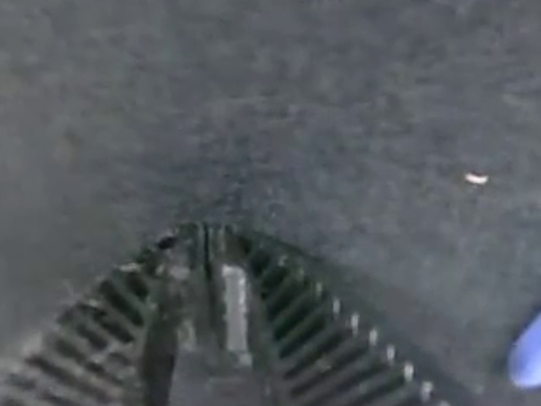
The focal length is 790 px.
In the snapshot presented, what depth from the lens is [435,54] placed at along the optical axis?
0.094m

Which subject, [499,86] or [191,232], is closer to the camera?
[499,86]

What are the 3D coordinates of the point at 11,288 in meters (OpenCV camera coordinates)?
(-0.041, 0.013, 0.126)

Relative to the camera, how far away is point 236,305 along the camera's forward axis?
0.377 ft

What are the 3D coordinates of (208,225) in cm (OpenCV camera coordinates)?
(-0.9, 0.3, 11.4)

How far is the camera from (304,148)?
104mm

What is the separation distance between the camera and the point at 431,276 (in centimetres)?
10.9

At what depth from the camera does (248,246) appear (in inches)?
4.57

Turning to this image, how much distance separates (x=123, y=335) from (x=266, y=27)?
4.3 centimetres

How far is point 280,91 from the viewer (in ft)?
0.329

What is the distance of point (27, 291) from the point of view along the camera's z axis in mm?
126

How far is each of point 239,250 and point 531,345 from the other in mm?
42

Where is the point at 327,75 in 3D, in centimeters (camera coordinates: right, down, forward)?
(0.7, -1.6, 9.8)

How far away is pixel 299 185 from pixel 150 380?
32 millimetres

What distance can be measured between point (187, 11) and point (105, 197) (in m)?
0.032

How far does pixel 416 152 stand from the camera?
101 millimetres

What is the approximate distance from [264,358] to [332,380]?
1.0 centimetres

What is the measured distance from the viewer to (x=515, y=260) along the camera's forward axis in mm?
105

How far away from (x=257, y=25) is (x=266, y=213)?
0.027 metres
